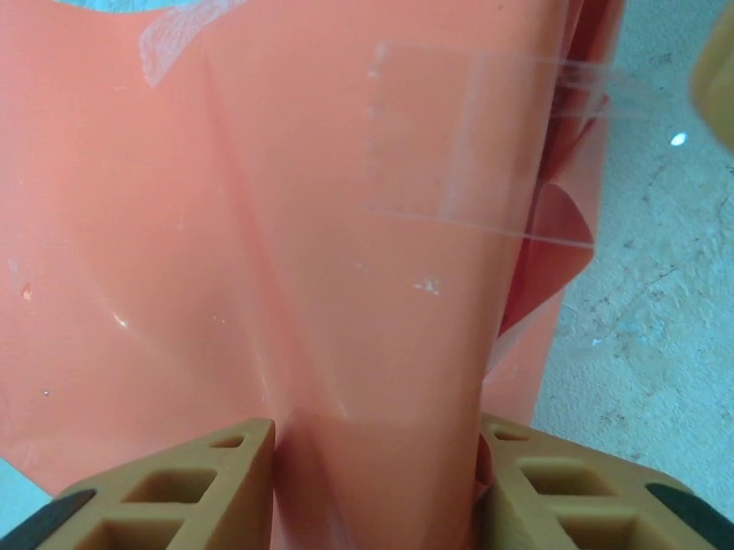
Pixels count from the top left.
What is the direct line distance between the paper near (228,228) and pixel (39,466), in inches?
I get 4.0 in.
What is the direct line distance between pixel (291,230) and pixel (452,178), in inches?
I get 1.3 in.
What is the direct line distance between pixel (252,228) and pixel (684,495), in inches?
I get 3.4 in.
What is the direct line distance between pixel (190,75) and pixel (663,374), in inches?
I get 5.8 in.
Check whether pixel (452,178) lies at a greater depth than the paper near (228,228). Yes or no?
No
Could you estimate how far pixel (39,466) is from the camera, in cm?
13.8 cm.
